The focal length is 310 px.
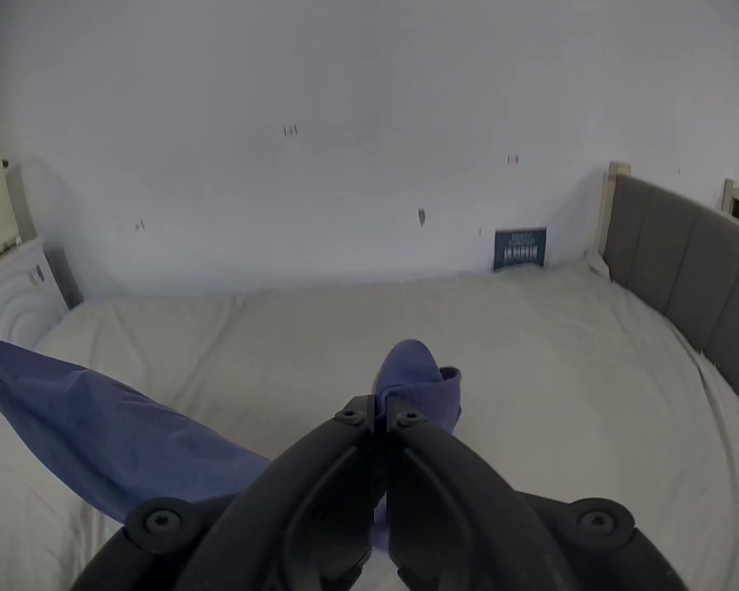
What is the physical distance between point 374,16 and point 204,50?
1.623 ft

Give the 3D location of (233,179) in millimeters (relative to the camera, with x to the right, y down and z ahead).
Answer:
(-405, -337, 807)

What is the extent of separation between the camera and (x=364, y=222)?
86.1 centimetres

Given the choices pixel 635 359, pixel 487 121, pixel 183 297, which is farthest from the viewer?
pixel 183 297

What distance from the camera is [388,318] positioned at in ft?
2.381

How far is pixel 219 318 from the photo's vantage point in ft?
2.591

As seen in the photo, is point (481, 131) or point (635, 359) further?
point (481, 131)

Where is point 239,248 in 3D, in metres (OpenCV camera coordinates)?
(-0.414, -0.145, 0.914)

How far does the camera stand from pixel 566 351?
52.6 cm

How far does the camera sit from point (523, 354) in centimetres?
54.9

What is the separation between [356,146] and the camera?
75.6 centimetres

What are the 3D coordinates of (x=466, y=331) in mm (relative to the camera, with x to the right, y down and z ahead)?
(211, 81, 643)

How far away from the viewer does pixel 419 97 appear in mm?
680

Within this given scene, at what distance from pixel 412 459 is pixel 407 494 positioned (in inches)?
0.54

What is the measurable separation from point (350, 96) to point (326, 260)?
48.1 centimetres

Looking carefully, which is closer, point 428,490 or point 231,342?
point 428,490

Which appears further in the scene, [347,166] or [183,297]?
[183,297]

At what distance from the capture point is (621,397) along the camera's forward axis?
39.4cm

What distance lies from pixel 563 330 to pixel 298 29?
99.4 cm

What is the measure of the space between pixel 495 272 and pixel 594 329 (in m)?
0.369

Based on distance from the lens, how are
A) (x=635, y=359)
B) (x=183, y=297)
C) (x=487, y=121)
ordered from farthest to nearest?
(x=183, y=297) → (x=487, y=121) → (x=635, y=359)

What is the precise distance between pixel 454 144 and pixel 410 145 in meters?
0.122

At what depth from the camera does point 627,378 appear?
0.420m
